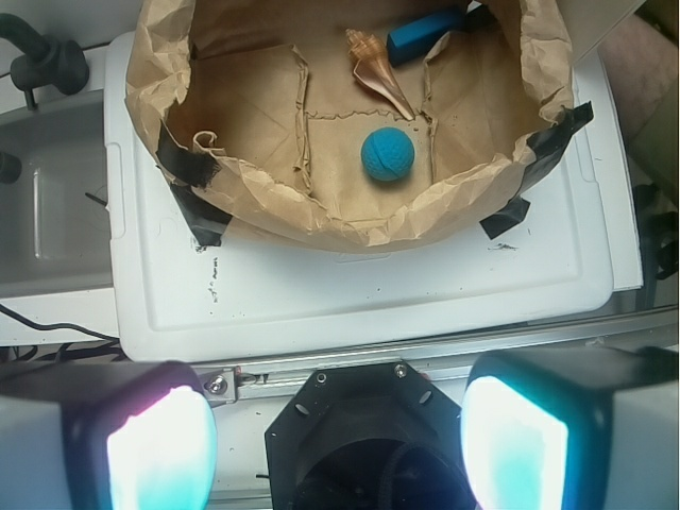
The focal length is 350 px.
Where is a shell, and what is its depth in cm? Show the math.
Position in the image: (373, 70)
Opposite edges: (359, 84), (392, 69)
Apparent span = √((392 - 359)² + (84 - 69)²) = 36 px
Physical span ≈ 2.8 cm
Depth = focal length · physical span / apparent span = 350 · 2.8 / 36 = 27.2 cm
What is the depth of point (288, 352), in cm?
27.6
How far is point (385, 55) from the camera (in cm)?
27.2
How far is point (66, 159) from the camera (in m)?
0.303
